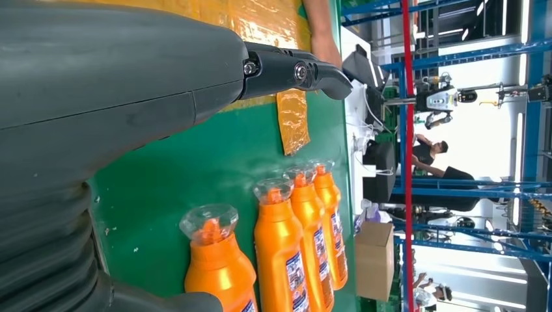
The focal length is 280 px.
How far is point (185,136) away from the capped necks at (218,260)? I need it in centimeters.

14.6 centimeters

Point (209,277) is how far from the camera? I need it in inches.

12.1 inches

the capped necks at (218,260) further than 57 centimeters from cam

no

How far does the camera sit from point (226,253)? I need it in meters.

0.317 meters

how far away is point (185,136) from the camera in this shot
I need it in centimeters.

33.2 centimeters

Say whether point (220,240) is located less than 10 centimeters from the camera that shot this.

no

